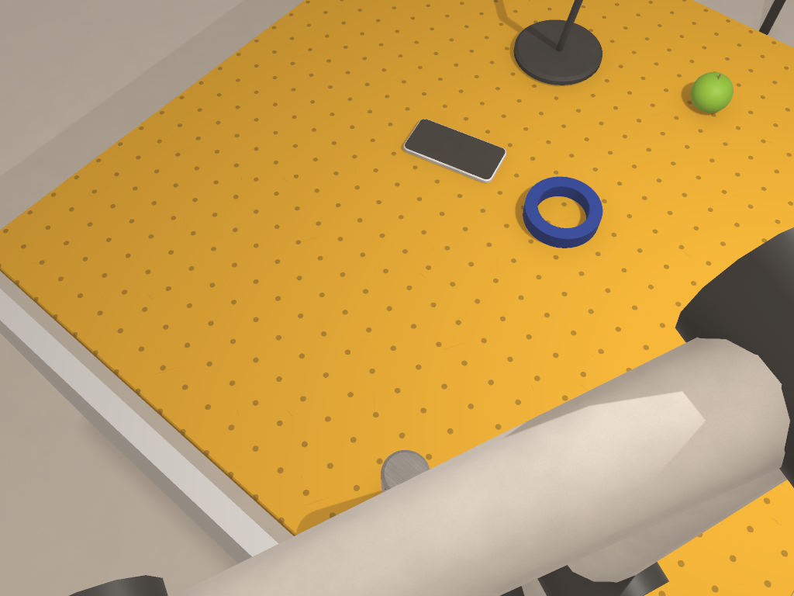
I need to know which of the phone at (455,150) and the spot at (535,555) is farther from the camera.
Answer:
phone at (455,150)
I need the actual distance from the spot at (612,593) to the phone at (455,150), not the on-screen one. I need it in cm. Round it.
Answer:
73
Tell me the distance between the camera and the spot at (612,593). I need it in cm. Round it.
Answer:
64
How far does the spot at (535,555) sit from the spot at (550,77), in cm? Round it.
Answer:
100
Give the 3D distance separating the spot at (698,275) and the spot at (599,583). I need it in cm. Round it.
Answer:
57
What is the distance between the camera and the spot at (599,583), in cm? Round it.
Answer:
65
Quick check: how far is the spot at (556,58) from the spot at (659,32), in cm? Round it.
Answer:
21
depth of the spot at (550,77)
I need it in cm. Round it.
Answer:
125
